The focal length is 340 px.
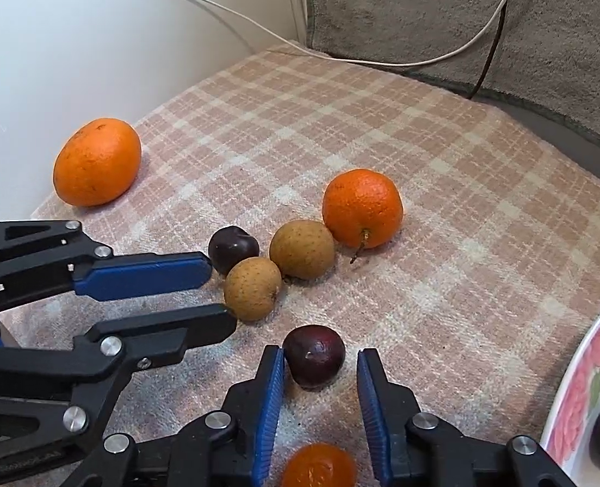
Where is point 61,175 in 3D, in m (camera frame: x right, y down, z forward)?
(-0.169, -0.052, 0.190)

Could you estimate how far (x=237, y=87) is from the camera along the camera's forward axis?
0.954 feet

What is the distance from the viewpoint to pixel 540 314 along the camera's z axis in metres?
0.118

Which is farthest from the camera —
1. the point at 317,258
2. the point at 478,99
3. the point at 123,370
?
the point at 478,99

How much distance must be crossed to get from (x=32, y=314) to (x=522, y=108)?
15.02 inches

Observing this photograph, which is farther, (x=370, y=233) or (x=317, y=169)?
(x=317, y=169)

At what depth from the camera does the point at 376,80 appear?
0.254m

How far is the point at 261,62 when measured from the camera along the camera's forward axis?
0.316 m

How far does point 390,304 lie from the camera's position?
0.448 ft

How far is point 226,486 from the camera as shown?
60 mm

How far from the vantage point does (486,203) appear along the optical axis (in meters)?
0.160

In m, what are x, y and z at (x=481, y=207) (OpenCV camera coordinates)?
(0.096, -0.021, 0.159)

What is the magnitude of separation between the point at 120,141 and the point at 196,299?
0.441 feet

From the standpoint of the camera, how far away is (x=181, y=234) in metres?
0.183

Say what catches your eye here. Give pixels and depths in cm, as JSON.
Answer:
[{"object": "small orange fruit", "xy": [319, 482], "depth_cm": 8.3}, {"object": "flowered plate", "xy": [581, 364], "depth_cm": 7.5}]

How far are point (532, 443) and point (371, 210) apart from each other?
0.107m

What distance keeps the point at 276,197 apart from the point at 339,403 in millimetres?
116
